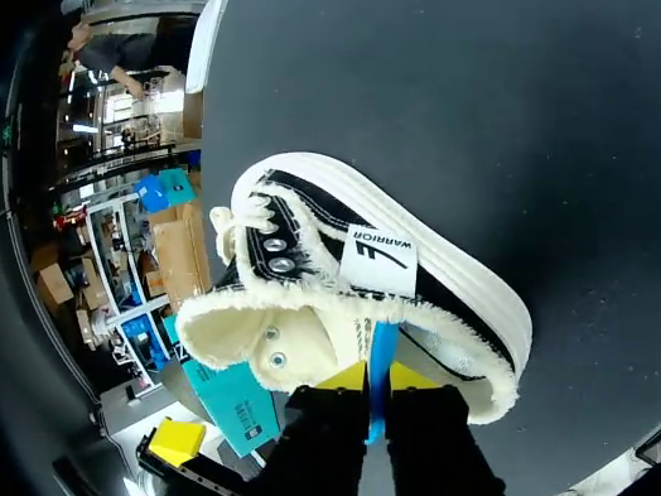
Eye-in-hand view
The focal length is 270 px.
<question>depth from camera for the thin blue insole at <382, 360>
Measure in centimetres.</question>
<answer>9.6</answer>
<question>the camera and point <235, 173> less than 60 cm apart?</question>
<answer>yes</answer>
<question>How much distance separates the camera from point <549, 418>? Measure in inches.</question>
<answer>4.1</answer>
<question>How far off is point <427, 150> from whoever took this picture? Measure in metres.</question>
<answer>0.136</answer>
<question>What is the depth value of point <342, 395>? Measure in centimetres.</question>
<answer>7.3</answer>
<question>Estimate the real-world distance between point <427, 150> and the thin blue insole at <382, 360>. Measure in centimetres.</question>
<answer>11.3</answer>
